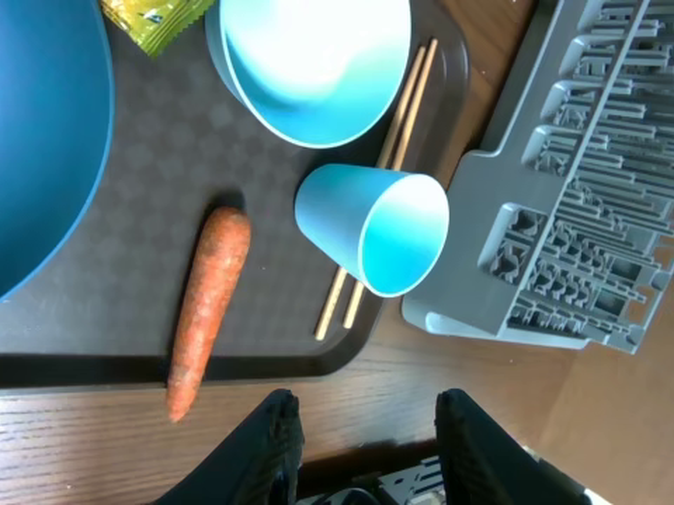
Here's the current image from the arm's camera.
After exchanging the two side halves of this picture, would the right half contain the yellow-green snack packet @ (152, 20)?
Answer:
yes
To set a sponge in the same half of the image as the part of the large dark-blue bowl @ (11, 70), should the robot put it in the right or left half?
Answer:
left
Left or right: which direction should I push the large dark-blue bowl @ (11, 70) to widen its gap from the photo's centre line?
Answer:
left
